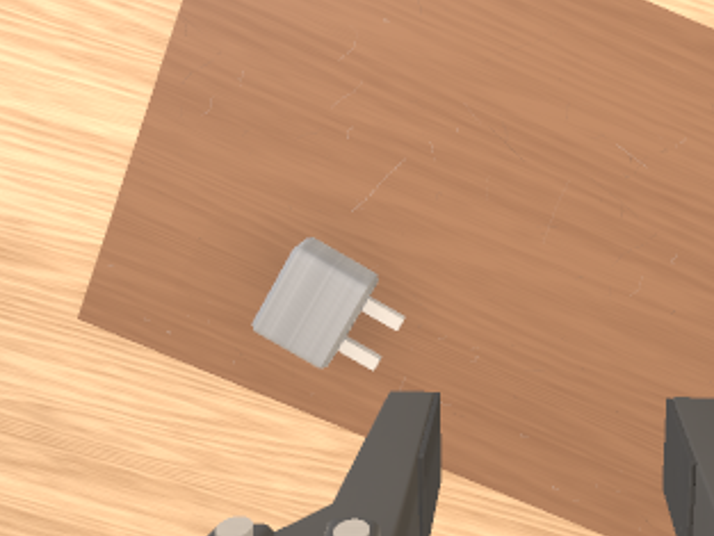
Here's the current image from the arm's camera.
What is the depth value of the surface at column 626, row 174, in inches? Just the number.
12.7
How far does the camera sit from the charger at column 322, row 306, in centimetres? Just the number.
34.7
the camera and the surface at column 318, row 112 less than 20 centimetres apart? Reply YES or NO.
NO
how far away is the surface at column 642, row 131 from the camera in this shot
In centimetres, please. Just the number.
31.5
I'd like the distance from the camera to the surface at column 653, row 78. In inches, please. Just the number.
12.1
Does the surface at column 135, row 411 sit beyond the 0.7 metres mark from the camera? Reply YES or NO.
NO
